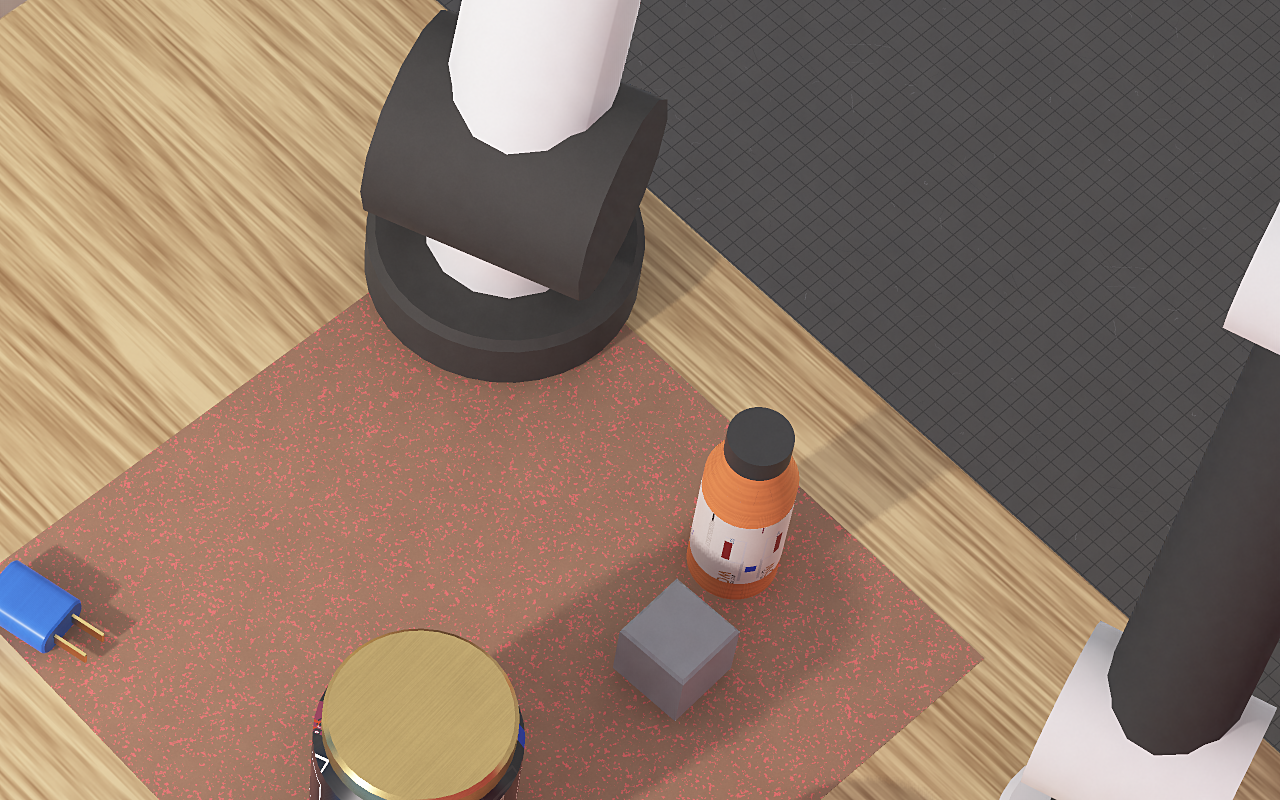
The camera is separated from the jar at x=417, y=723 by 1.64 m.
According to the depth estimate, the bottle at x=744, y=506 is 1.74 m from the camera.
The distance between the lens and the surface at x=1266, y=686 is 2.73 m.
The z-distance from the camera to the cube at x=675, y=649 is 1.75 m.
